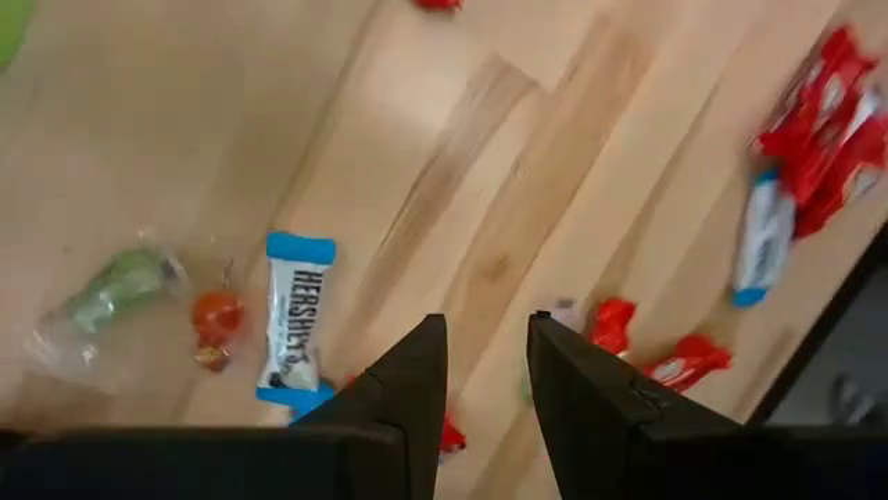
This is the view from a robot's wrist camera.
My fingers vs the red candy @ (698,359): how far apart, left to right? Reply in plain English. -> Something like 15.3 cm to the right.
Compute the up-down displacement of the red candy @ (698,359) from the gripper's pointing axis in the gripper's own frame. Reply in plain English. -> Roughly 10.8 cm down.
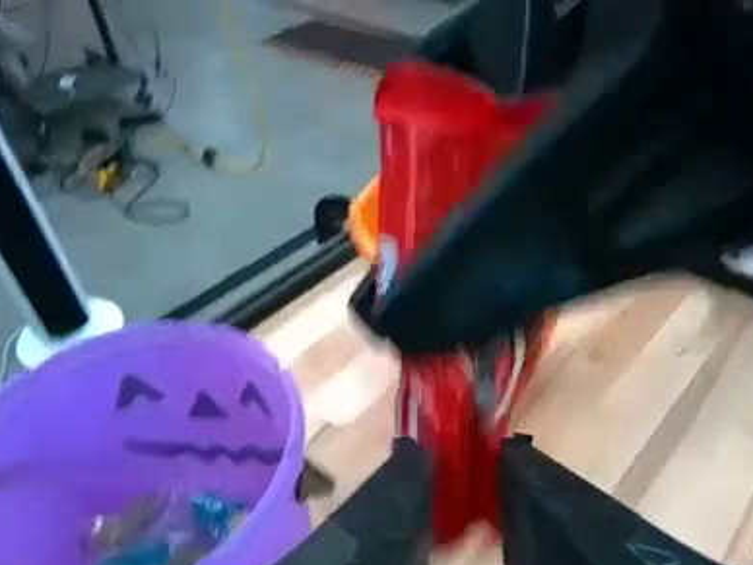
My fingers vs the purple bucket @ (158,410): how far apart, left to right? Reply in plain English. -> Something like 16.5 cm to the left.
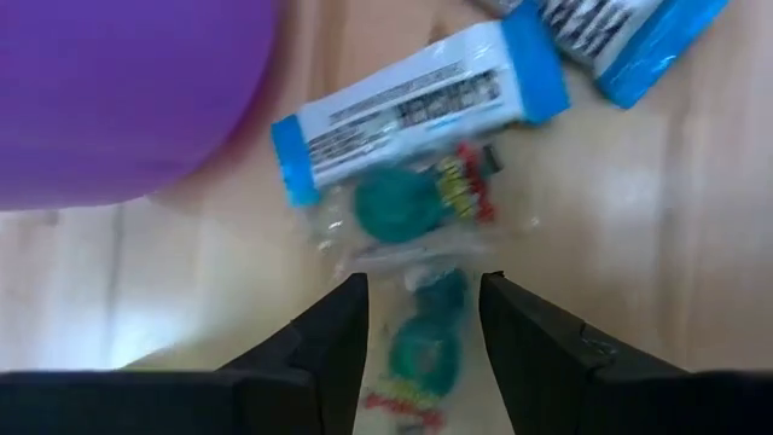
My fingers vs the purple bucket @ (129,74): how far apart, left to right? Reply in plain English. -> Something like 7.1 cm to the left.
